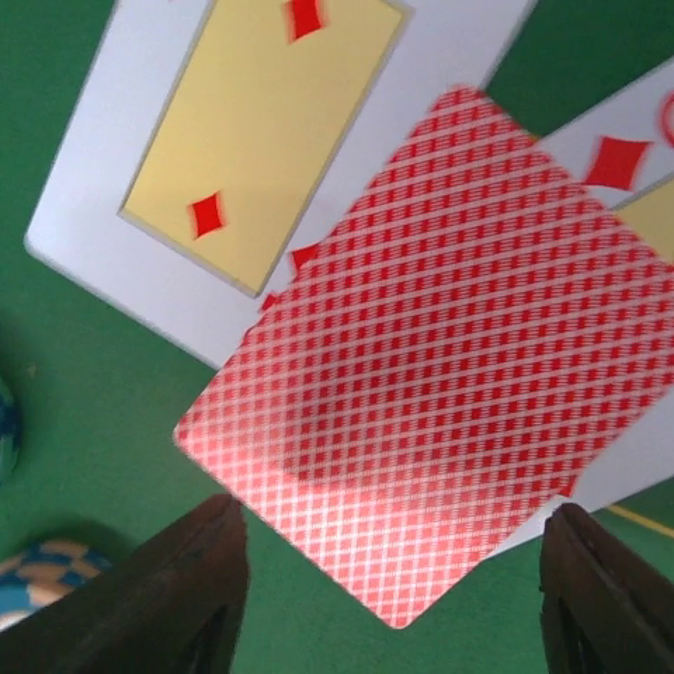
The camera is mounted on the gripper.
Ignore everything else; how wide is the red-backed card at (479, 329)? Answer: around 3.4 inches
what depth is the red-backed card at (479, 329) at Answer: around 3.9 inches
